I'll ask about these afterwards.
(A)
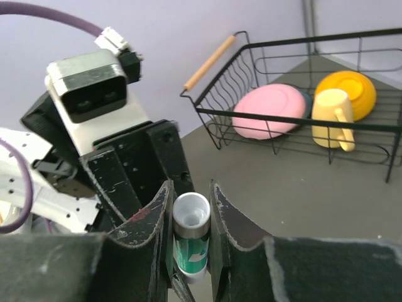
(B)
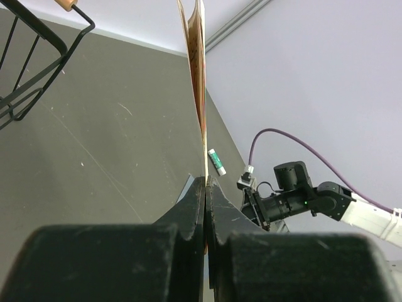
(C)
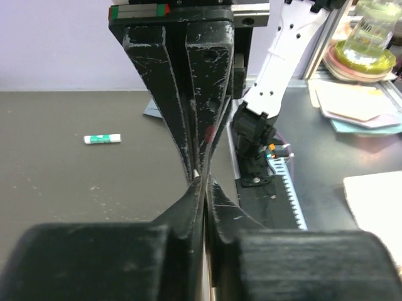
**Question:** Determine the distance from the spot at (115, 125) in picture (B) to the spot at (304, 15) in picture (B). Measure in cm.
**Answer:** 68.6 cm

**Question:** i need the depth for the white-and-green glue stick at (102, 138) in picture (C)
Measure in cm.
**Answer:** 58.9 cm

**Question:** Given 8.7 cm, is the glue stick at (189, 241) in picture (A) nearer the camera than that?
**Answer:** no

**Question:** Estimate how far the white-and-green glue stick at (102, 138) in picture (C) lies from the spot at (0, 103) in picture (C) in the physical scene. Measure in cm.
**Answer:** 34.0 cm

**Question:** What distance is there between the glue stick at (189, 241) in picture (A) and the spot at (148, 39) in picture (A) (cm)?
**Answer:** 62.9 cm

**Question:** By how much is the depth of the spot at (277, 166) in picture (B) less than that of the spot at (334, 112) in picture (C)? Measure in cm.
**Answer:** 11.6 cm

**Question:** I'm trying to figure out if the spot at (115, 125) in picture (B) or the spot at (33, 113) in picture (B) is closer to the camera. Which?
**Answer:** the spot at (33, 113) in picture (B)

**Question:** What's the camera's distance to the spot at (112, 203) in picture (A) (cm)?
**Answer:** 16.6 cm

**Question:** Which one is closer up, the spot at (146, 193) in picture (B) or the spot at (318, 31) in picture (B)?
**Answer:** the spot at (146, 193) in picture (B)

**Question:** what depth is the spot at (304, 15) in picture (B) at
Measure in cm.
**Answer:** 77.6 cm

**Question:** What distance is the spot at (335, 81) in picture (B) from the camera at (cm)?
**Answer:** 76.8 cm

